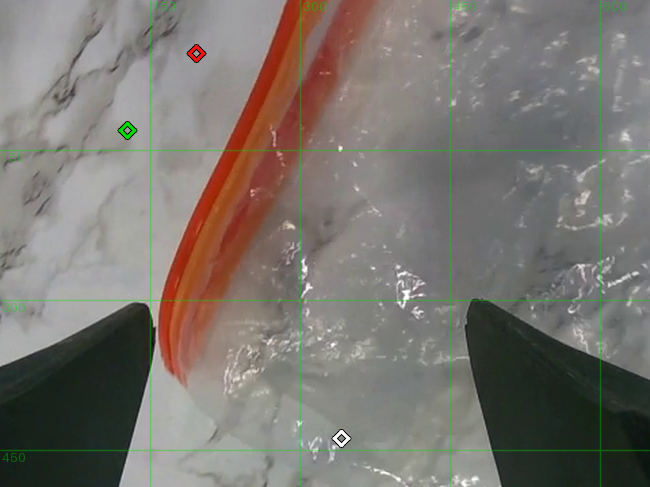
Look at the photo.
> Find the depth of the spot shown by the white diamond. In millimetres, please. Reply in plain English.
The distance between the lens and the spot shown by the white diamond is 195 millimetres.
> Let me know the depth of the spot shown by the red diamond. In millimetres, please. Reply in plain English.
The camera sees the spot shown by the red diamond at a depth of 171 millimetres.
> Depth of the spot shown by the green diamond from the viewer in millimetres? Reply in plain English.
The estimated depth of the spot shown by the green diamond from the camera is 181 millimetres.
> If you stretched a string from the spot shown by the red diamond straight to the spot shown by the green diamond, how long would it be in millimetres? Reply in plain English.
A string stretched from the spot shown by the red diamond to the spot shown by the green diamond would measure 36 millimetres.
